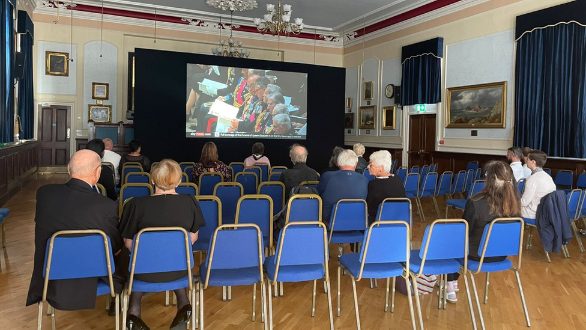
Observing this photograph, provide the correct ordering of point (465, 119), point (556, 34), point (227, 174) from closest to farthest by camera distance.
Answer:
1. point (227, 174)
2. point (556, 34)
3. point (465, 119)

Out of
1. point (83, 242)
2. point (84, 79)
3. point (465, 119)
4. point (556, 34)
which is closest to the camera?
point (83, 242)

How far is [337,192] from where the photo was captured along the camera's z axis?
4.28 meters

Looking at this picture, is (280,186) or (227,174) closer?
(280,186)

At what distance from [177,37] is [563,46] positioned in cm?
1013

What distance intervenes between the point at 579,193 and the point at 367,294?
10.9 ft

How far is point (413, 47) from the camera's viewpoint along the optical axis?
11.4m

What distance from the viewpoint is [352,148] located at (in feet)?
46.8

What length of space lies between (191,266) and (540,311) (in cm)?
291

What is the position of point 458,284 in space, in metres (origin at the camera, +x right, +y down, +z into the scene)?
(1.64, 1.18, 4.30)

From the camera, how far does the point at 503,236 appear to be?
3123 millimetres

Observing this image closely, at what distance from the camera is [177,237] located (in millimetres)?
2600

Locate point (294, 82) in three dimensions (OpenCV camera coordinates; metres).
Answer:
(0.04, -2.40, 12.70)

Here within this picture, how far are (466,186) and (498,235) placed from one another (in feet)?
16.8

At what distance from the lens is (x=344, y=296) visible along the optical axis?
3.85 metres

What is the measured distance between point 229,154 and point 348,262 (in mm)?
9161

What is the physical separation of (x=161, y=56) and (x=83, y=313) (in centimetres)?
881

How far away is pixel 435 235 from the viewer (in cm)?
298

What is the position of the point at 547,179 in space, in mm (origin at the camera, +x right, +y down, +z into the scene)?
(2967, 168, 5055)

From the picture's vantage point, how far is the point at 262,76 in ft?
40.1

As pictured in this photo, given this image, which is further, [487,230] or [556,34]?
[556,34]

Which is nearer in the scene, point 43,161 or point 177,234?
point 177,234

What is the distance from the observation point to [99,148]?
5004mm
